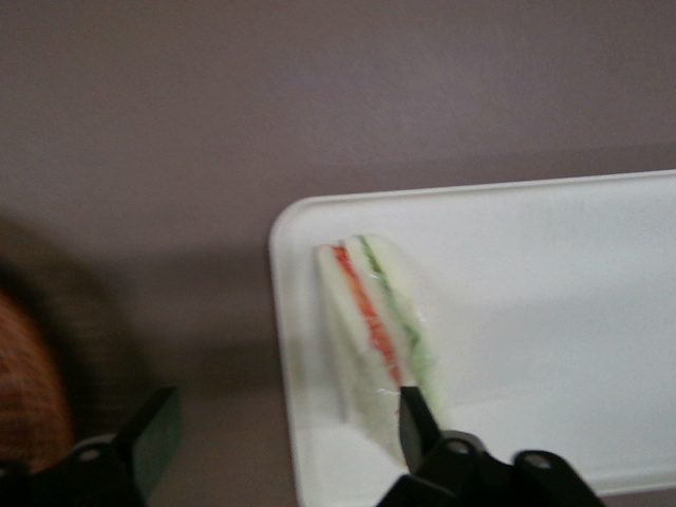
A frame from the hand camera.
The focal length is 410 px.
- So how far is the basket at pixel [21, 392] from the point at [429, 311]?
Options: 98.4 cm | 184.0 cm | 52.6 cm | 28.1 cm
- 28.1 cm
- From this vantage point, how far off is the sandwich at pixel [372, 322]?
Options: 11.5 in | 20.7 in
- 11.5 in
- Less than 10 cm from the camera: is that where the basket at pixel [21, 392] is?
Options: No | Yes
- No
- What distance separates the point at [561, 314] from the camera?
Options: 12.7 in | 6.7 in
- 12.7 in
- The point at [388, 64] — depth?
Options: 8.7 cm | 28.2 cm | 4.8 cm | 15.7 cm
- 28.2 cm
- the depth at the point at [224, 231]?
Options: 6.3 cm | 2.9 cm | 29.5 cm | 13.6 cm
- 29.5 cm
